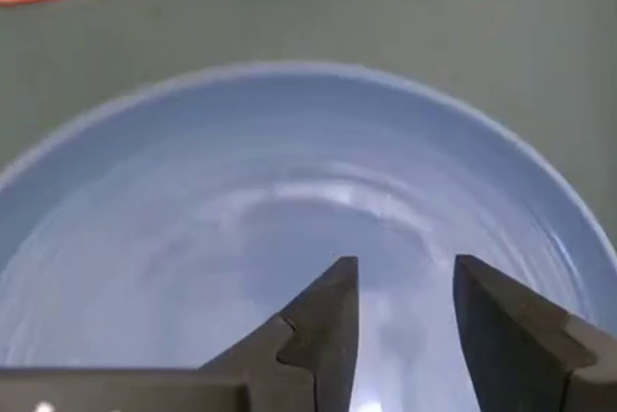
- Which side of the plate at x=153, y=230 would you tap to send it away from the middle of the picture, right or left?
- Right
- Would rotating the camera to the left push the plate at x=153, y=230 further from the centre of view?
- No
